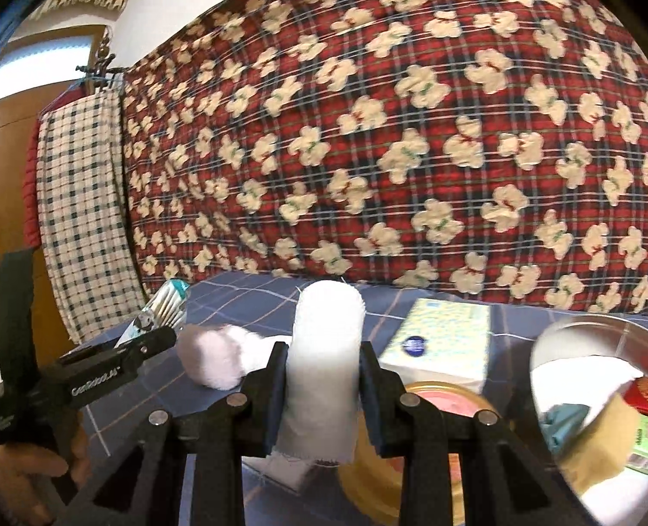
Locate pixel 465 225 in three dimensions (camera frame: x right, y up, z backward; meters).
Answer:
(0.212, 0.059, -0.353)

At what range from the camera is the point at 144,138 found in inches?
27.04

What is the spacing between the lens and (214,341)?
237 mm

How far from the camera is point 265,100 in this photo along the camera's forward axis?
41.8cm

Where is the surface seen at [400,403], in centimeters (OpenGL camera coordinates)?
(2.4, -4.3, -7.0)

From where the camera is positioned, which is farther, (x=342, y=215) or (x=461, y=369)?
(x=342, y=215)

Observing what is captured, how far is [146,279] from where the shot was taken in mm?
825

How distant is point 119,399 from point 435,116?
0.558 meters

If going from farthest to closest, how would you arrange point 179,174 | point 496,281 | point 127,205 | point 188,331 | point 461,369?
point 127,205 > point 179,174 > point 496,281 > point 188,331 > point 461,369

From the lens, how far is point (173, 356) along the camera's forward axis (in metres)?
0.309

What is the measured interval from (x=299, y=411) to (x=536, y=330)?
1.182ft

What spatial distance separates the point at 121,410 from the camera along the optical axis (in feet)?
0.653

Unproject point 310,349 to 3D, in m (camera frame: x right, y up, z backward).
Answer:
(-0.005, -0.035, -0.102)

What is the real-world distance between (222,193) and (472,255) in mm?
504

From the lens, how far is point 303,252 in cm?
50.9

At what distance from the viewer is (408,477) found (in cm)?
4.3

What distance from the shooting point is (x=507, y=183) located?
0.300 m

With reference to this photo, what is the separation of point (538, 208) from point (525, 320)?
168 mm

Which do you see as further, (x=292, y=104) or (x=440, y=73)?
(x=292, y=104)

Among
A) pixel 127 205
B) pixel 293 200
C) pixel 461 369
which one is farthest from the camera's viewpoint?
pixel 127 205

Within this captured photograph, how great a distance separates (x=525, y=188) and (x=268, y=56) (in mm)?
514

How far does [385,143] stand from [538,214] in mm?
257

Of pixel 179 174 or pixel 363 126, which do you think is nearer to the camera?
pixel 363 126
